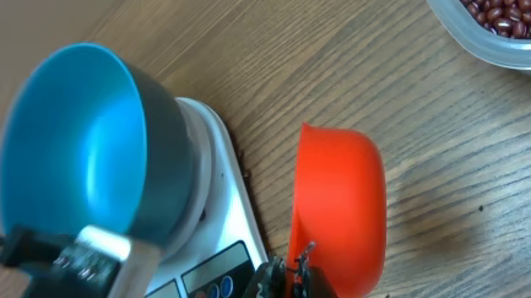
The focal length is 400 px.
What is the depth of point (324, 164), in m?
0.12
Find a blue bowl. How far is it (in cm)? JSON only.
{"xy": [96, 161], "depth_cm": 35.5}
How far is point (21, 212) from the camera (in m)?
0.31
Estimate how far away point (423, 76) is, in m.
0.26
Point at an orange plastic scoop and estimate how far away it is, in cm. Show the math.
Location: (341, 182)
Endpoints: (293, 209), (386, 218)
Span in the image = sqrt((386 - 293)^2 + (218 - 209)^2) = 93 px
Real span: about 3.0 cm
Distance = focal length * real span / span in the image = 400 * 3.0 / 93 = 12.9 cm
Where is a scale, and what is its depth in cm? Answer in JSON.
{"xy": [215, 252], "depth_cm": 29.3}
